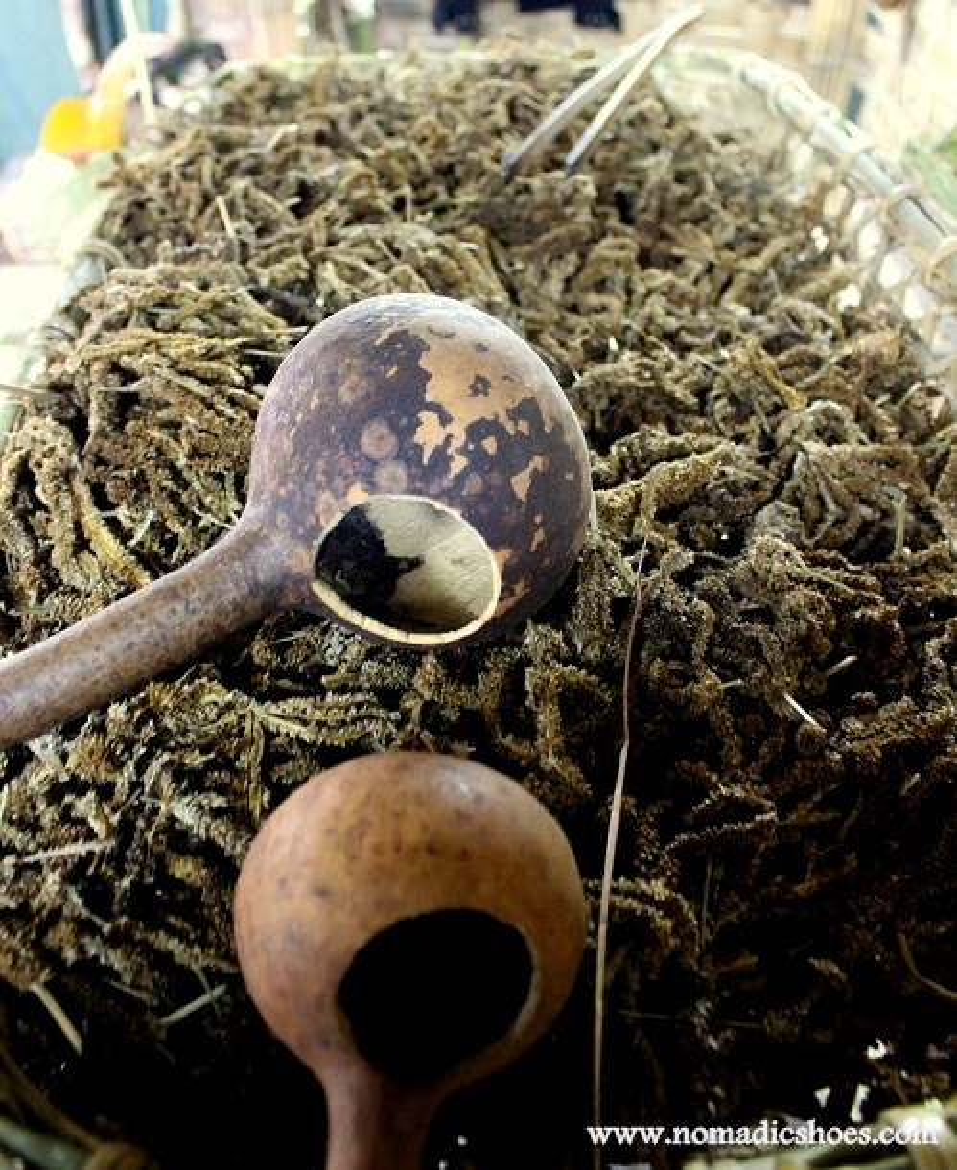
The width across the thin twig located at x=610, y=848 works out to 0.003 m.
